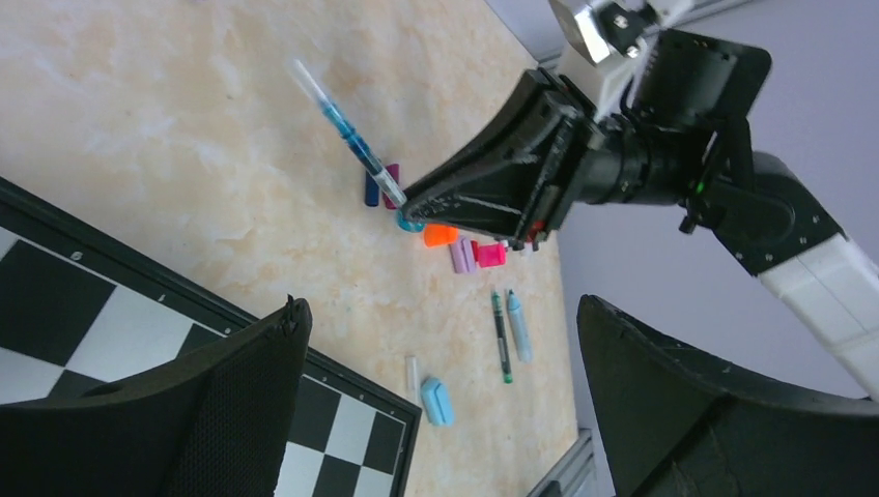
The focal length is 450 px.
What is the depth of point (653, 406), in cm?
9.6
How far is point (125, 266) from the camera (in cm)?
18.6
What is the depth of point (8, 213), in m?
0.157
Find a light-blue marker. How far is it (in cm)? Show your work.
Location: (514, 308)
Opposite edges: (510, 290), (527, 363)
Span in the image = √((527 - 510)² + (363 - 290)²) = 75 px
Real span ≈ 10.3 cm
Depth = focal length × real span / span in the image = 450 × 10.3 / 75 = 61.8 cm
